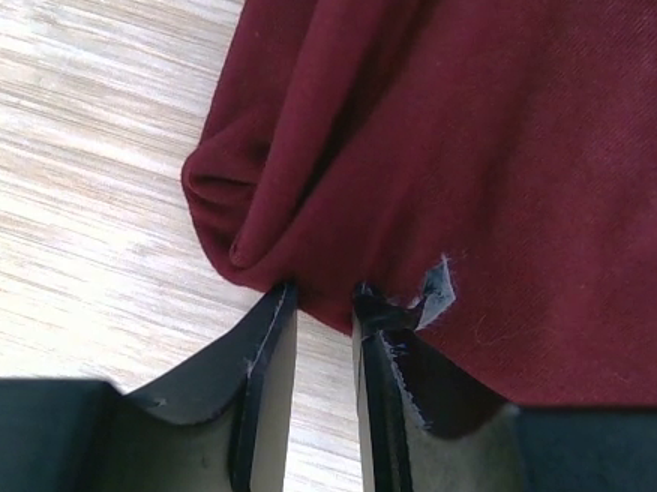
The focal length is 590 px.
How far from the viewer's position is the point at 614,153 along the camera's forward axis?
13.7 cm

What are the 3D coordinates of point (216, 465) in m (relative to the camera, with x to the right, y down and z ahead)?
(-0.011, 0.021, 0.056)

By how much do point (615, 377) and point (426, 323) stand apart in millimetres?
52

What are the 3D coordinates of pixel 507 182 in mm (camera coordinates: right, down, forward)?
(43, -15, 141)

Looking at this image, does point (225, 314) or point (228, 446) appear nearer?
point (228, 446)

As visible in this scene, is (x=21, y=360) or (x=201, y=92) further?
(x=21, y=360)

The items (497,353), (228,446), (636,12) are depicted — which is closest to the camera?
(228,446)

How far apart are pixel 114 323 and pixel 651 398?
14.6 centimetres

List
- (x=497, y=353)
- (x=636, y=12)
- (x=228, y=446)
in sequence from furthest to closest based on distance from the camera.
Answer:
1. (x=497, y=353)
2. (x=636, y=12)
3. (x=228, y=446)

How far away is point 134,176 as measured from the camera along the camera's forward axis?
0.15 m

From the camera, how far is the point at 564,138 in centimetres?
13.7

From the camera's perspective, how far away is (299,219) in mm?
145

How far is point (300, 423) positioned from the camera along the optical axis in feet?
0.55

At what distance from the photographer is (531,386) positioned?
0.505 feet

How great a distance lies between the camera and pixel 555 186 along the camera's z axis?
0.14 m

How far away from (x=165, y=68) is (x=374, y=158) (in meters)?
0.06

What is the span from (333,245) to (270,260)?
0.054 ft

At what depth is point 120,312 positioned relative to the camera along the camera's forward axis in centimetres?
16.3

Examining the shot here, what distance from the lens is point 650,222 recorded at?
14.0cm

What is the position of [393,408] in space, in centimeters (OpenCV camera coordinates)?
(0.9, 2.2, 8.1)

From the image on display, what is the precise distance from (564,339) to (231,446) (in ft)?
0.36

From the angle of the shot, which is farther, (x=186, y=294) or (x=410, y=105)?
(x=186, y=294)

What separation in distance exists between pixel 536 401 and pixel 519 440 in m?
0.13
